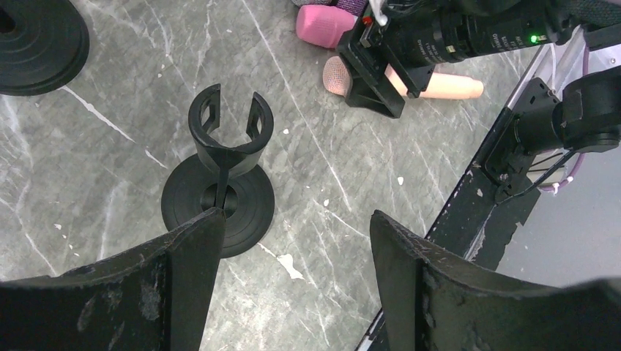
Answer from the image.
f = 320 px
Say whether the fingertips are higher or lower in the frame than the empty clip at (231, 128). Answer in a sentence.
The fingertips are lower in the frame.

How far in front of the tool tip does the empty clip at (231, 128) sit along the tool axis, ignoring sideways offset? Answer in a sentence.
Depth-wise, along the approach, the empty clip at (231, 128) lies in front of the fingers by 0.179 metres.

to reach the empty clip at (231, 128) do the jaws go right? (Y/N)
N

